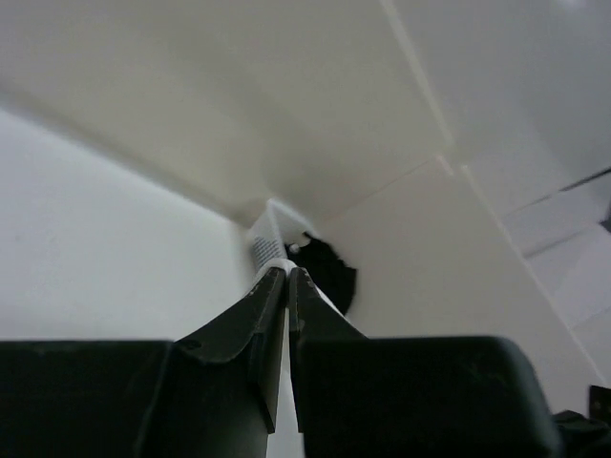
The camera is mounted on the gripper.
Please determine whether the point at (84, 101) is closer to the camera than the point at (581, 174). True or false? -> True.
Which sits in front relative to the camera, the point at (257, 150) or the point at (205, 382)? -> The point at (205, 382).
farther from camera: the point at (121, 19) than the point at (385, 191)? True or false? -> False.
